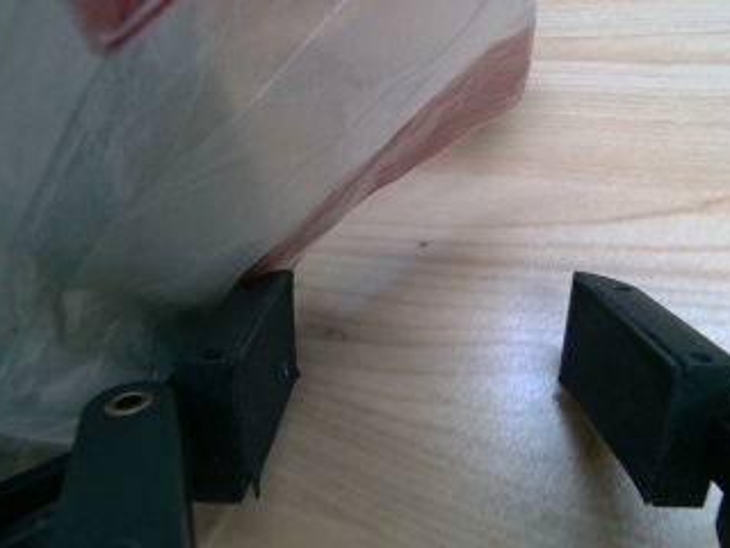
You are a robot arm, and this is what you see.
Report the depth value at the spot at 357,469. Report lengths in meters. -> Roughly 0.11 meters from the viewpoint.
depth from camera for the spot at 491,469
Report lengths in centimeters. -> That's 10 centimeters.
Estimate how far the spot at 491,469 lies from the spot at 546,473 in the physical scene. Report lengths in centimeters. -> I'd say 1 centimeter.
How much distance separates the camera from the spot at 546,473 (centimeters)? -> Depth: 10 centimeters.
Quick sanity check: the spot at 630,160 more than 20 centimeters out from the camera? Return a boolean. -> false
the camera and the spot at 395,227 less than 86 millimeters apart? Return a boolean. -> false
